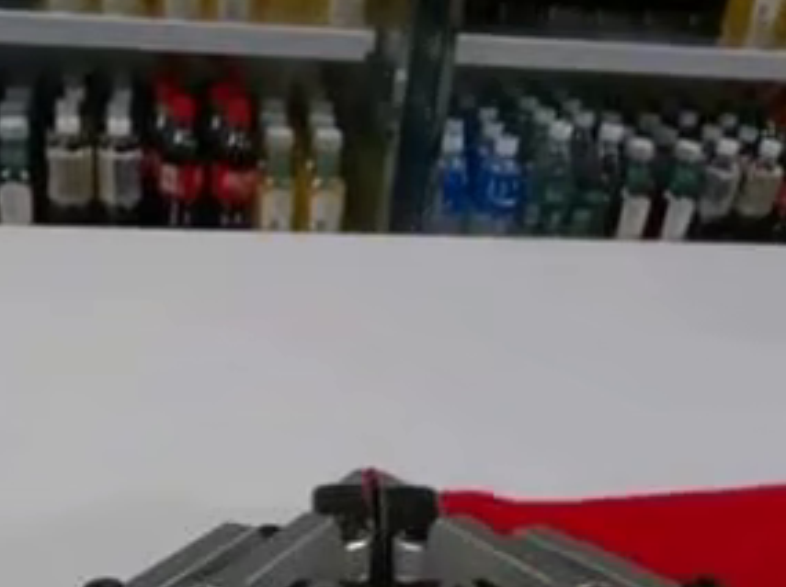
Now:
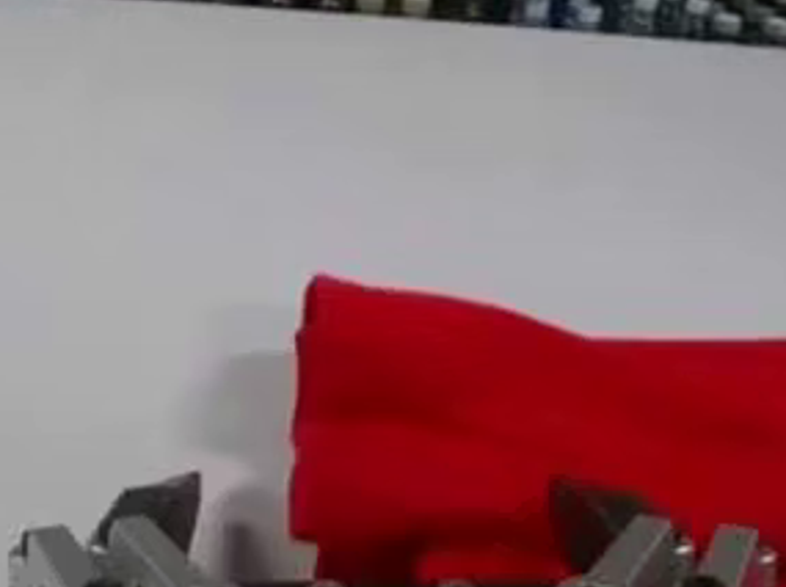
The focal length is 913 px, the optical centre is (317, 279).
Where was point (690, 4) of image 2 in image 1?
[603, 131]
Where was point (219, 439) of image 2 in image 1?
out of view
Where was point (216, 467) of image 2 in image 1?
out of view
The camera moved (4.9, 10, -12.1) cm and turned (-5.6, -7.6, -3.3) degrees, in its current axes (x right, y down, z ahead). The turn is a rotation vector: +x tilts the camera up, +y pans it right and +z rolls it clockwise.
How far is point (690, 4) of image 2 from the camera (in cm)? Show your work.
Same point in image 1: (603, 131)
Lens distortion: small
With the camera's turn undone = (603, 131) rotated by (5.6, 7.6, 3.3) degrees = (762, 49)
Parallax in x = 762 − 690 = 72 px
Pixels from centre = 762 − 317 = 445 px
Depth = (focal length × move right − pixels from centre × move ahead) / parallax = (913 × 4.9 − 445 × (-12.1)) / 72 = (4473.7 − (-5384.5)) / 72 = 9858.2 / 72 = 136.9 cm
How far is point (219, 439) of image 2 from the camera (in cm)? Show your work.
Same point in image 1: out of view, so can't triangulate
Depth ≈ 27.6 cm
